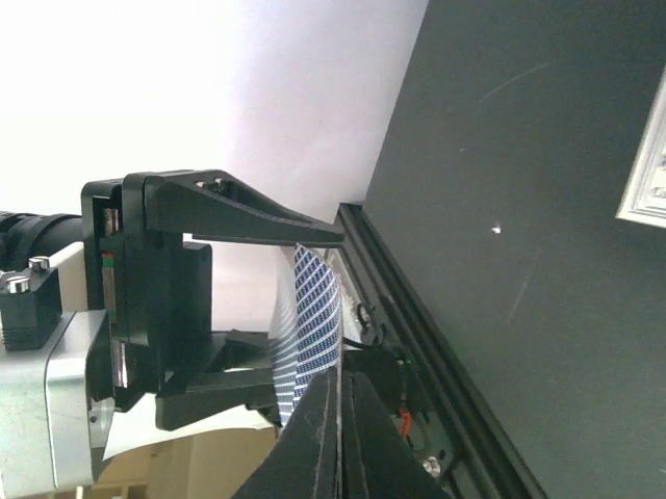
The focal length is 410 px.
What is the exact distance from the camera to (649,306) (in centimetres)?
20.3

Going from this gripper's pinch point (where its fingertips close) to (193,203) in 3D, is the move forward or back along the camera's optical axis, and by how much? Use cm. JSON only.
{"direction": "forward", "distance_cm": 6.1}

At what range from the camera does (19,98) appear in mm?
475

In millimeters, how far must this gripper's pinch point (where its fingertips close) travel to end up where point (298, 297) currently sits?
59

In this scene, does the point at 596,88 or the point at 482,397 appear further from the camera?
the point at 482,397

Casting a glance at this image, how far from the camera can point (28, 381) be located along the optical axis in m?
0.103

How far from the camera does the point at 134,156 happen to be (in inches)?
21.21

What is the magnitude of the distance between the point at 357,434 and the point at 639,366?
0.685 ft

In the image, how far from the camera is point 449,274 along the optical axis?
1.205 ft

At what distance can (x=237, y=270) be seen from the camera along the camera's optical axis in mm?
673

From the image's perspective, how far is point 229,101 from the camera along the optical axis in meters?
0.526

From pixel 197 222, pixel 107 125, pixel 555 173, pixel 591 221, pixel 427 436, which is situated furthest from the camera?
pixel 107 125

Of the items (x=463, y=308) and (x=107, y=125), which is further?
(x=107, y=125)

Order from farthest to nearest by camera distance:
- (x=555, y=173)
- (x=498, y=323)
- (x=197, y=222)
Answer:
1. (x=498, y=323)
2. (x=555, y=173)
3. (x=197, y=222)

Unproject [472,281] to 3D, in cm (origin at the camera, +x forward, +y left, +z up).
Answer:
(33.5, -11.9, -2.5)

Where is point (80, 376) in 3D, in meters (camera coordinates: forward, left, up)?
(0.108, 0.066, -0.034)

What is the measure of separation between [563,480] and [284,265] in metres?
0.217

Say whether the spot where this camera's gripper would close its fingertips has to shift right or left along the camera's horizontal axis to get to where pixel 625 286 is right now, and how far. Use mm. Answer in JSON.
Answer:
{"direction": "right", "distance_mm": 156}

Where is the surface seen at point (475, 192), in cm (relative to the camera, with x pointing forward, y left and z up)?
(34.1, -12.3, 4.9)

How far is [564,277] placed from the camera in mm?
252

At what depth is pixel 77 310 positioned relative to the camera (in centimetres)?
14.8

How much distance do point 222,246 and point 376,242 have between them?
0.257 meters

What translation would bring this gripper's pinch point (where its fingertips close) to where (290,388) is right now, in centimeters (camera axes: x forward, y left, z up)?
(5.9, 1.7, -1.9)

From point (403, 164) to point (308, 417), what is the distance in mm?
426

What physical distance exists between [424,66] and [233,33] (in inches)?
9.04

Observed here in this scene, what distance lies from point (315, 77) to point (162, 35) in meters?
0.188

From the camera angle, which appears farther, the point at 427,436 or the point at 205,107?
the point at 205,107
